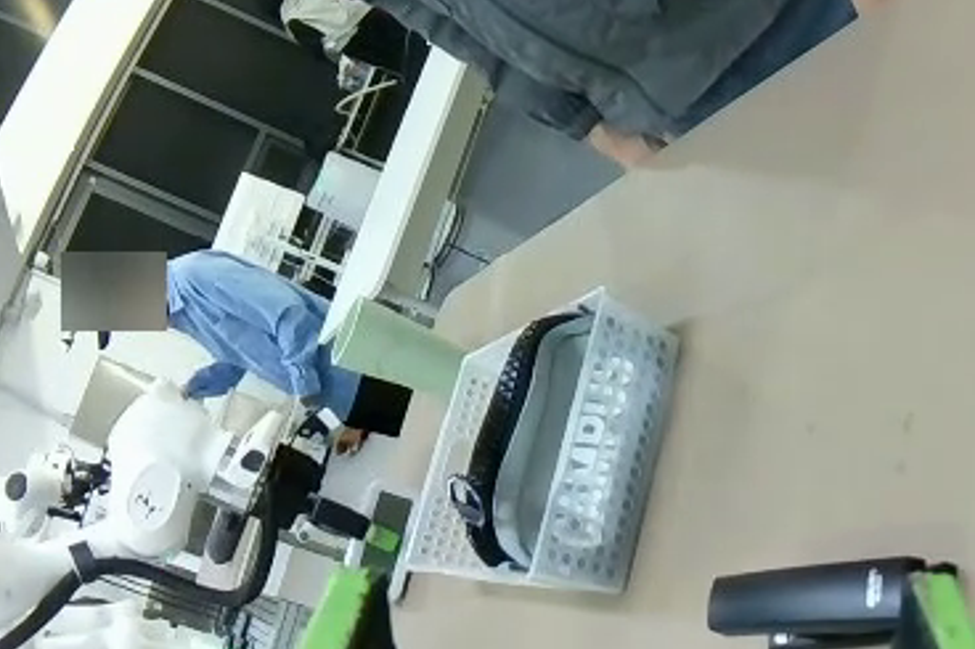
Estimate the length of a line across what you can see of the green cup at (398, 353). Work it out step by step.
Physical size: about 7.4 cm
Endpoints: (385, 379), (414, 322)
Apparent size = sqrt((414 - 385)^2 + (379 - 322)^2) = 64 px
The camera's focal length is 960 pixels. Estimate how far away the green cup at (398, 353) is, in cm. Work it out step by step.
Depth = focal length * physical size / apparent size = 960 * 7.4 / 64 = 111.0 cm
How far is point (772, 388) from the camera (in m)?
0.572
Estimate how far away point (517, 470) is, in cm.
64.9
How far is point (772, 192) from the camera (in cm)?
66.3
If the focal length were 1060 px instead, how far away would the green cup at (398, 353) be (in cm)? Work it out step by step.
Depth = focal length * physical size / apparent size = 1060 * 7.4 / 64 = 122.6 cm
